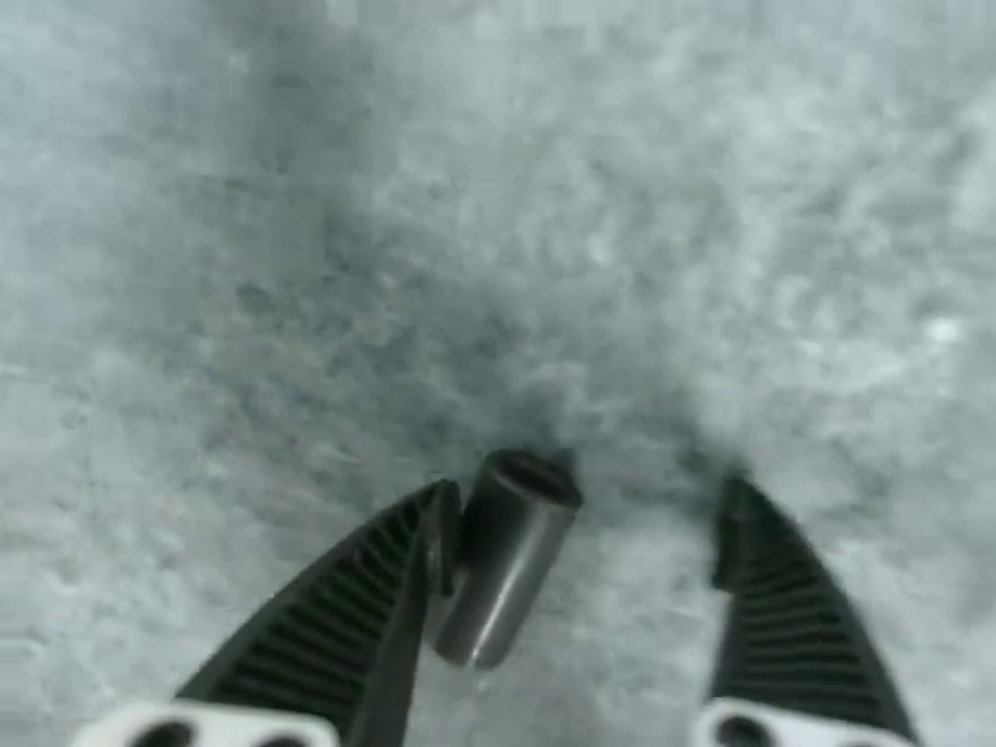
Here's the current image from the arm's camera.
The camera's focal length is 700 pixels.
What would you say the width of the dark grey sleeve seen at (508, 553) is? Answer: Probably around 0.016 meters.
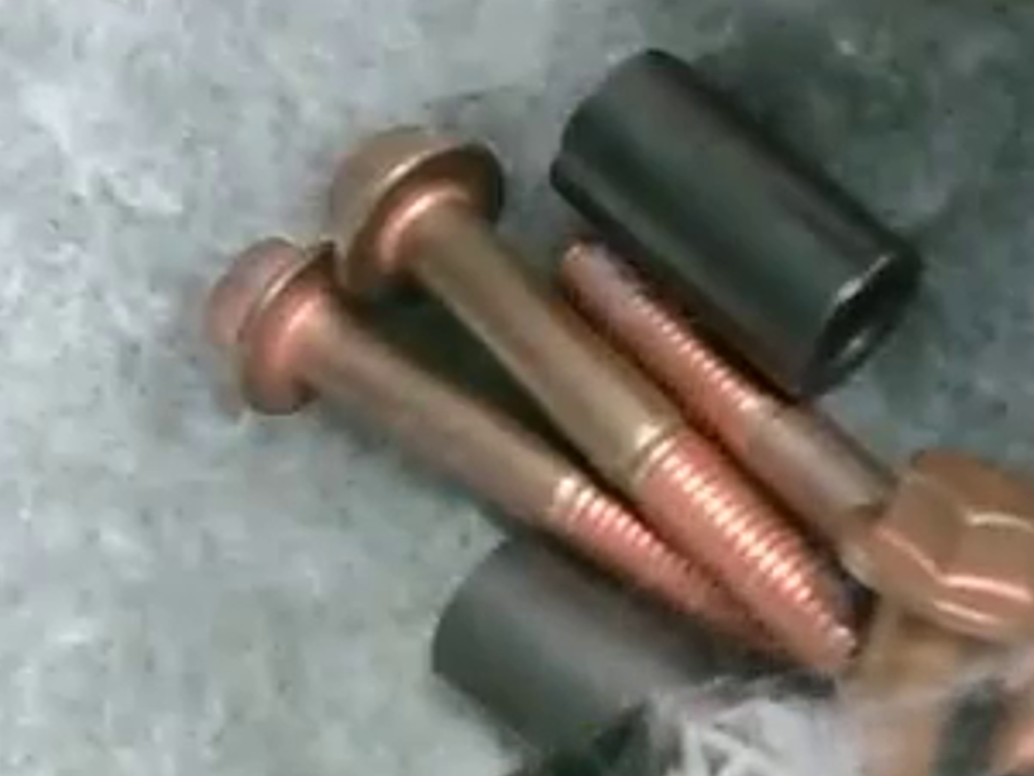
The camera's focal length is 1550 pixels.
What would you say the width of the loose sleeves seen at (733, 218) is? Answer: Probably around 0.017 meters.
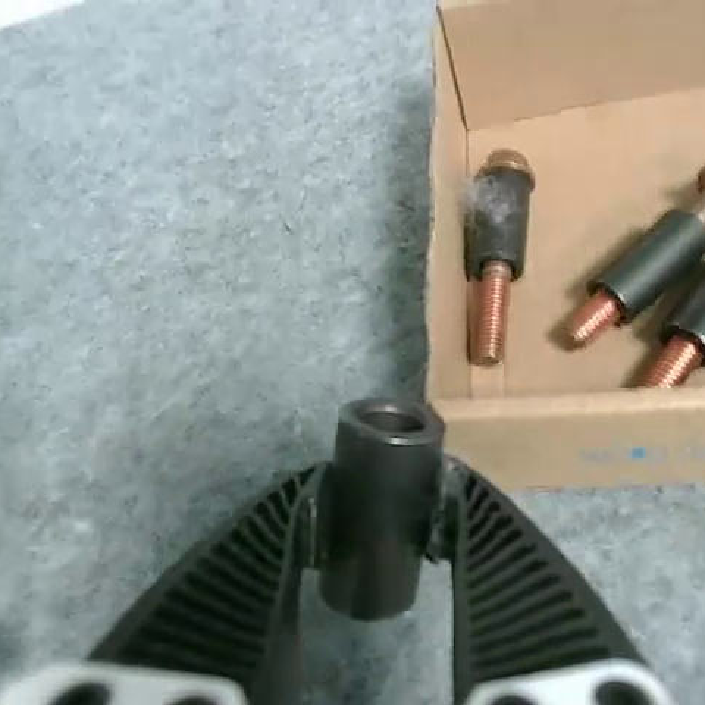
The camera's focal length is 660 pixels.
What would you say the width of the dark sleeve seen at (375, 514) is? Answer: Probably around 0.022 meters.
